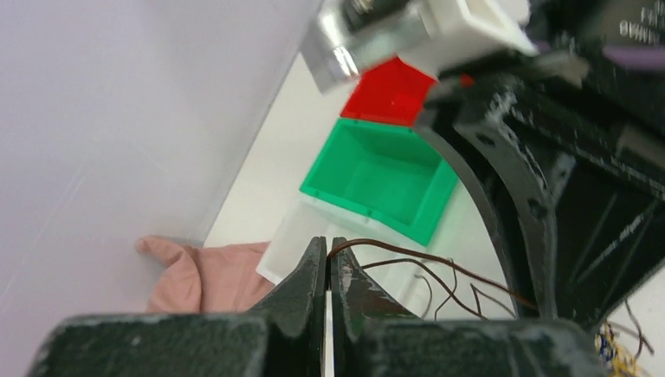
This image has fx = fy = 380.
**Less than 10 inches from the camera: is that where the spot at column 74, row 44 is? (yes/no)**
no

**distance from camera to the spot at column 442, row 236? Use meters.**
Around 0.453 meters.

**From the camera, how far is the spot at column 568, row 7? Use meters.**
It's roughly 0.137 meters from the lens.

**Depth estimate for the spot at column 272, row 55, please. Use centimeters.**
I'd say 81.0 centimeters.

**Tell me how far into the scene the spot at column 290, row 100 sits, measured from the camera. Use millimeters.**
Close to 762 millimeters.

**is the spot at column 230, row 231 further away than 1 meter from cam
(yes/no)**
no

